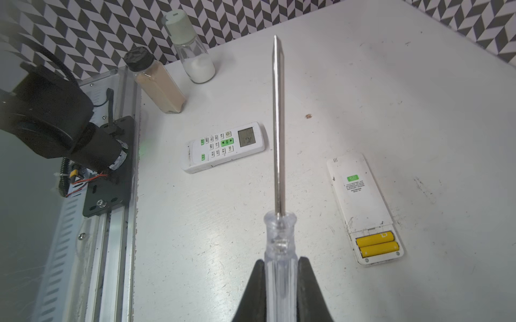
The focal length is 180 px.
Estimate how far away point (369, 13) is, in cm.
48.1
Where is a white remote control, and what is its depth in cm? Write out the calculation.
Location: (360, 200)
Edge pixels: (342, 216), (384, 201)
Apparent size = √((384 - 342)² + (216 - 201)²) = 45 px
Physical size ≈ 6.0 cm
Depth = focal length · physical size / apparent size = 180 · 6.0 / 45 = 24.0 cm
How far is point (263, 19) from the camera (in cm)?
51.9
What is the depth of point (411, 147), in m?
0.279
